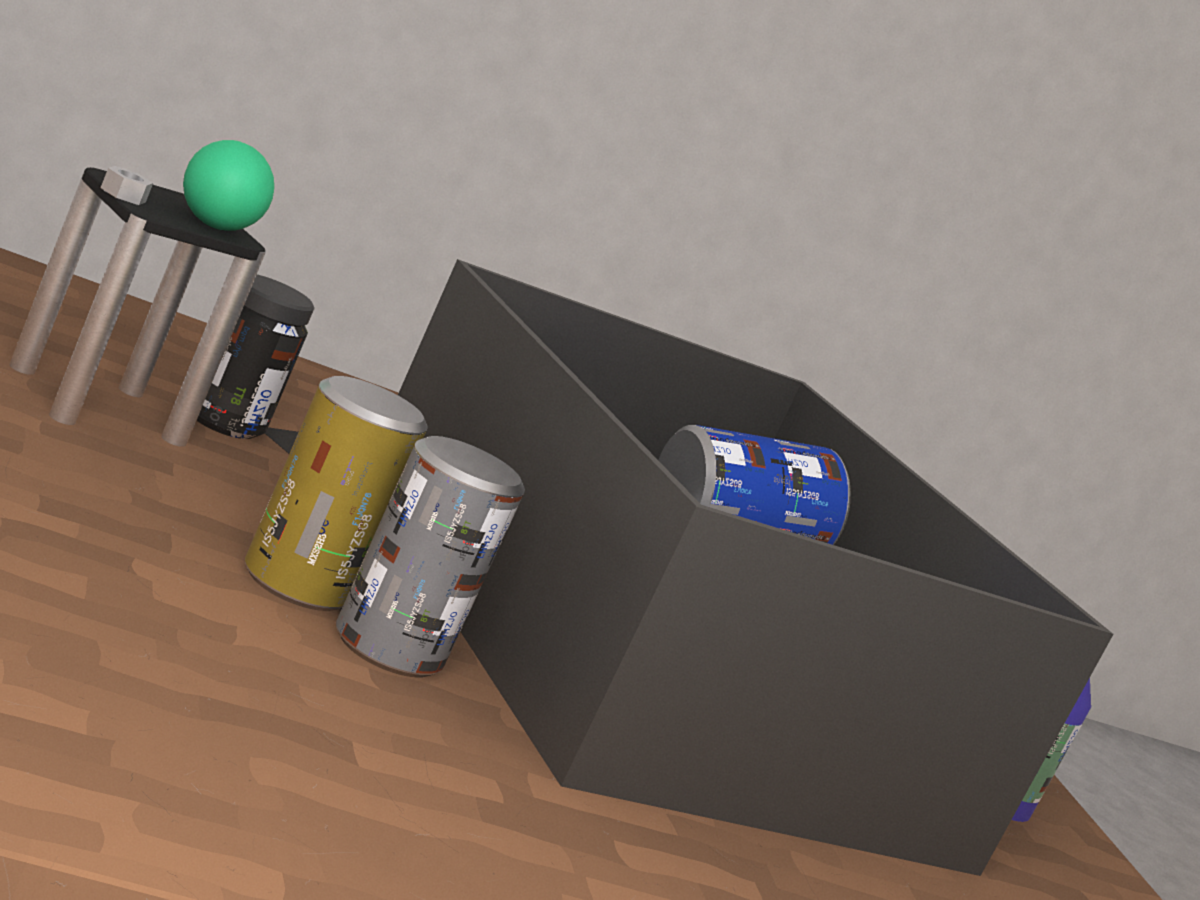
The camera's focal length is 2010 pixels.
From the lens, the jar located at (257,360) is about 1.34m away.
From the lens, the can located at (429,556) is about 1.09m away.
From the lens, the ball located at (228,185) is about 1.24m away.
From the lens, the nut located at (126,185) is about 1.23m away.
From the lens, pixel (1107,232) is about 4.35m away.
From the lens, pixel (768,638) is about 1.08m away.
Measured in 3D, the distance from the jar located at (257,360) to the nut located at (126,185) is 0.16m.
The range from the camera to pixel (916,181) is 4.15m.
